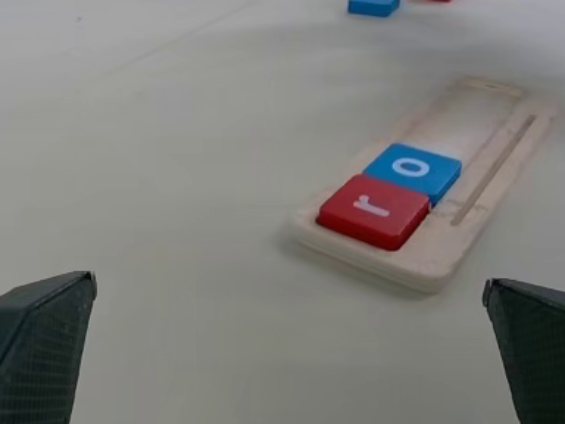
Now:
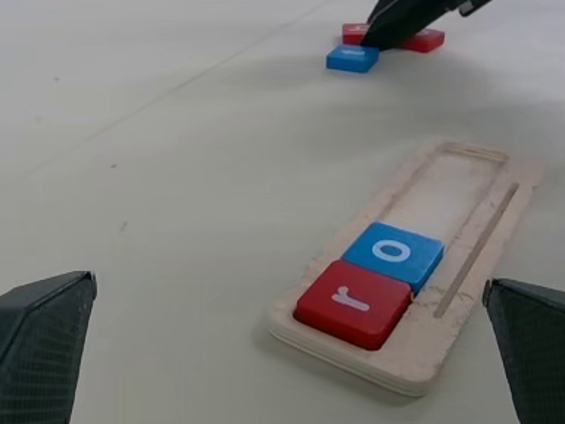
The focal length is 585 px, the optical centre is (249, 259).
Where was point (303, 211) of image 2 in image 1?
[324, 136]
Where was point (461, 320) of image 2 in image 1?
[477, 228]
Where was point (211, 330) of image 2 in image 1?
[235, 235]
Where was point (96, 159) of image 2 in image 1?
[121, 89]
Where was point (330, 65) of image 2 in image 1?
[352, 9]
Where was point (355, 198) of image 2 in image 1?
[375, 125]
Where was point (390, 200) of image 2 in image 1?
[410, 126]
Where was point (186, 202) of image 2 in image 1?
[209, 127]
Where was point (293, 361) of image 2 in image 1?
[315, 262]
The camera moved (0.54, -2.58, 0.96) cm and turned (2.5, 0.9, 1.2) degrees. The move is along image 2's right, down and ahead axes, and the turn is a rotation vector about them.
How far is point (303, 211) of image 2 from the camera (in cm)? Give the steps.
In image 1: (324, 136)
Lens distortion: small
Corrected for the turn = (324, 136) rotated by (-2.5, -0.9, -1.2) degrees = (312, 161)
Shift in y = 161 - 211 = -50 px
Pixels from centre = 161 - 259 = -98 px
Depth = (focal length · move down - pixels from centre · move ahead) / shift = (585 · (-2.58) - (-98) · 0.96) / (-50) = (-1509.3 - (-94.08)) / (-50) = -1415.22 / (-50) = 28.3 cm
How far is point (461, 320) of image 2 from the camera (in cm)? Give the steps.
In image 1: (477, 228)
Lens distortion: small
Corrected for the turn = (477, 228) rotated by (-2.5, -0.9, -1.2) degrees = (466, 249)
Shift in y = 249 - 320 = -71 px
Pixels from centre = 249 - 259 = -10 px
Depth = (focal length · move down - pixels from centre · move ahead) / shift = (585 · (-2.58) - (-10) · 0.96) / (-71) = (-1509.3 - (-9.6)) / (-71) = -1499.7 / (-71) = 21.1 cm
